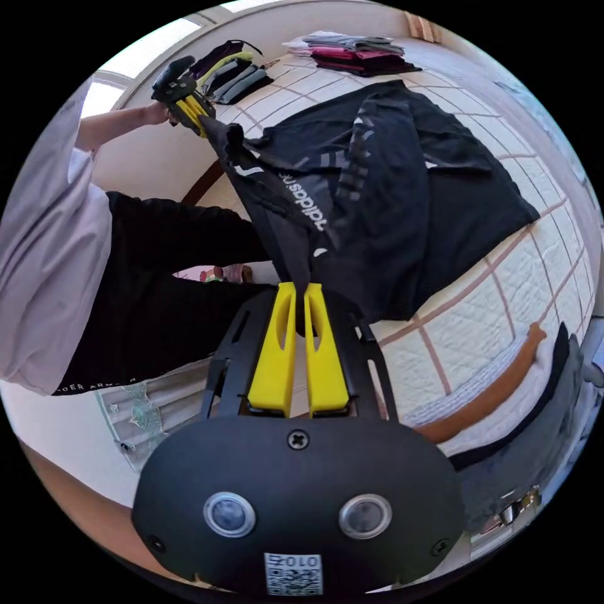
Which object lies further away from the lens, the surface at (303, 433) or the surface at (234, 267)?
the surface at (234, 267)

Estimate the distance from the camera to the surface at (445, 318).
around 245mm

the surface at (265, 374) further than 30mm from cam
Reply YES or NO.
YES

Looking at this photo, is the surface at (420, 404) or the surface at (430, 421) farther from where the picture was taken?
the surface at (420, 404)

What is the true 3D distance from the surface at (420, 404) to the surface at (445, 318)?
around 165mm

